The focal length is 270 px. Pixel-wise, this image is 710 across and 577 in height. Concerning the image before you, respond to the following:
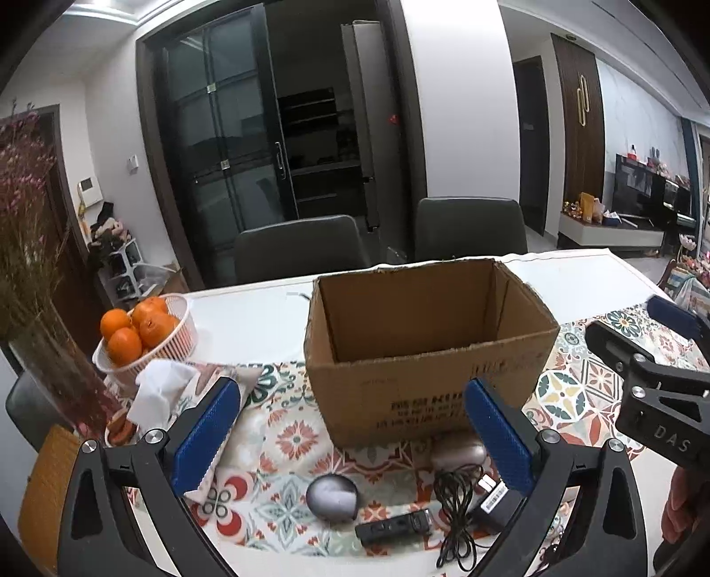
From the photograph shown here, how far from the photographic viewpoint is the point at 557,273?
52.8 centimetres

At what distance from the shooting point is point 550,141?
186.3 cm

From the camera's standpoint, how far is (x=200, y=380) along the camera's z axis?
12.33 inches

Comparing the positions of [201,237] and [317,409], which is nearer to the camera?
[317,409]

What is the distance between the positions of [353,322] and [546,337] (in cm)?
23.4

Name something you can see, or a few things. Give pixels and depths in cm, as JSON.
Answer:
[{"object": "black remote-like stick", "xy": [393, 525], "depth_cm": 17.2}, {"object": "grey round disc", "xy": [332, 494], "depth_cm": 21.7}, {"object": "tissue pack", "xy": [160, 391], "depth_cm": 25.3}]

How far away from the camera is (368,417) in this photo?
0.242 meters

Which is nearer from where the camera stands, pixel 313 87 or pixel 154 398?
pixel 154 398

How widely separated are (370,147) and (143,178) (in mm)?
1405

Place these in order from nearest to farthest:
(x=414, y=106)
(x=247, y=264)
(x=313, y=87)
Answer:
(x=247, y=264)
(x=414, y=106)
(x=313, y=87)

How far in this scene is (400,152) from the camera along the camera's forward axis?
1.385 m

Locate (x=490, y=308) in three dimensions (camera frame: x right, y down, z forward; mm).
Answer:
(188, 9, 338)

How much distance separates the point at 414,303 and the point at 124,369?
0.478 meters

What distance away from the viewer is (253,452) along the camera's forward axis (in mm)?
289

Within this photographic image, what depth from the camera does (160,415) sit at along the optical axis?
0.245m

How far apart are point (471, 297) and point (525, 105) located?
341.3 centimetres

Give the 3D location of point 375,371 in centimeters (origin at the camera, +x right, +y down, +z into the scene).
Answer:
(1.8, 5.3, 20.3)

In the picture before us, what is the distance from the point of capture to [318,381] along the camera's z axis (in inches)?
8.30
